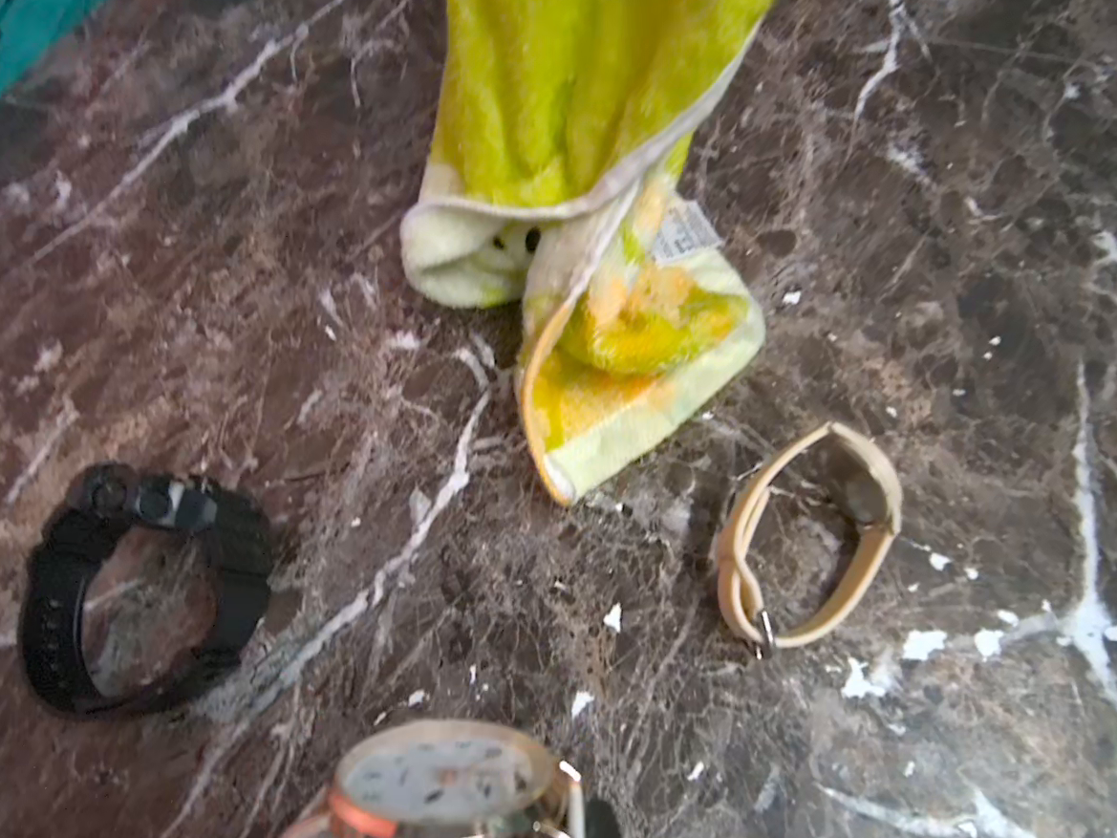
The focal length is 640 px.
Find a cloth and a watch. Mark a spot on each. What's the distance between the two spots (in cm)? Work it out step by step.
Cloth: at (601, 16), depth ~ 20.1 cm
Watch: at (117, 502), depth ~ 19.7 cm
Difference in the image plane ~ 20.5 cm
Depth difference = 20.1 - 19.7 = 0.4 cm
Distance = sqrt(difference in the image plane**2 + depth difference**2) = sqrt(20.5**2 + 0.4**2) = 20.5 cm
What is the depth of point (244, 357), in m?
0.284
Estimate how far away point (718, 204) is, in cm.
30.2
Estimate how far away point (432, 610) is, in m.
0.226
